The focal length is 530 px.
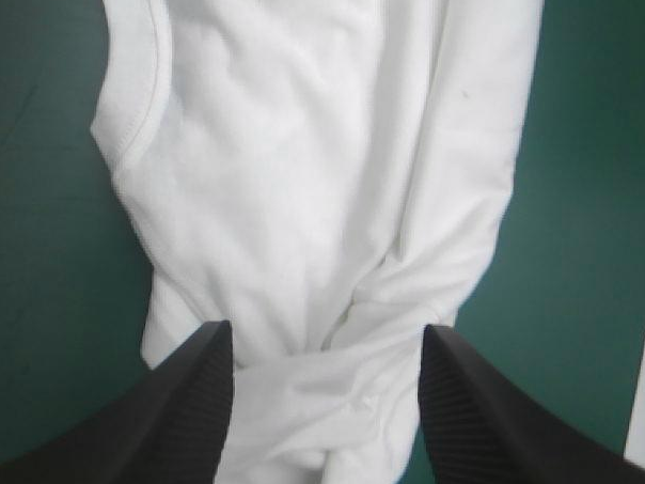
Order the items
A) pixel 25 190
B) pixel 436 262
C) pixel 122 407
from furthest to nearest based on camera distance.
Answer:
pixel 436 262 → pixel 25 190 → pixel 122 407

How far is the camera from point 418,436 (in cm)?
29.8

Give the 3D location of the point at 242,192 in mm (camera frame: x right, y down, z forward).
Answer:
(-39, -24, 255)

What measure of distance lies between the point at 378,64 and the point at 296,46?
0.046 meters

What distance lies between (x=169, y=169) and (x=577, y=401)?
28.7cm

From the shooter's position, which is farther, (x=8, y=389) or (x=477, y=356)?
(x=8, y=389)

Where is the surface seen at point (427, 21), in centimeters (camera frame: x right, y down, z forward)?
(5.8, -12.2, 29.0)

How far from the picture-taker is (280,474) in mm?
272

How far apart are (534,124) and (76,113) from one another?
25.0 centimetres

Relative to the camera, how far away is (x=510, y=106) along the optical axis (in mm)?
305

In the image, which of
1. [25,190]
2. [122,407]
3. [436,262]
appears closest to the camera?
[122,407]

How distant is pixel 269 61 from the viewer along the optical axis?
0.859 feet

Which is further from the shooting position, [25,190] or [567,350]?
[567,350]

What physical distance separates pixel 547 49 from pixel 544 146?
0.058 meters

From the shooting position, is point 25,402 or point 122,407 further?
point 25,402

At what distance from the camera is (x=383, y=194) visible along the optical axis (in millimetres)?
285

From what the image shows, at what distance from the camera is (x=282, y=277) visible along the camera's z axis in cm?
26.2

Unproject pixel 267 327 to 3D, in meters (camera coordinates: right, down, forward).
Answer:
(-0.027, 0.042, 0.262)

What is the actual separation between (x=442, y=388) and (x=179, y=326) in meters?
0.168

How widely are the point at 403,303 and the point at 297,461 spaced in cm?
9.6

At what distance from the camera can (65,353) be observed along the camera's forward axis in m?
0.235

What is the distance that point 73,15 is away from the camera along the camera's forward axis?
9.02 inches

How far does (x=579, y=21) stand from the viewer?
1.051 feet
